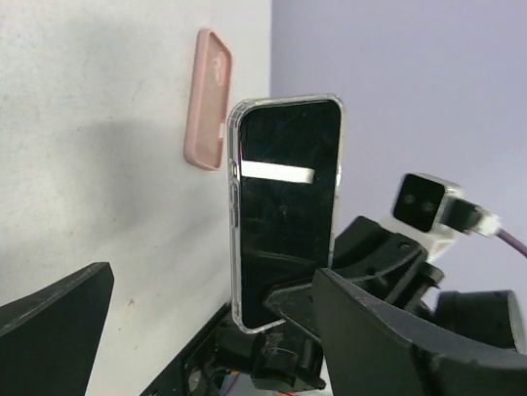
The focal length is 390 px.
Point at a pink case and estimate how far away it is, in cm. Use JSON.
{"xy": [210, 98], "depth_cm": 45.4}
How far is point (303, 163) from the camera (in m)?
0.217
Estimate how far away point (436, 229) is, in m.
0.295
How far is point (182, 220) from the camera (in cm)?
43.1
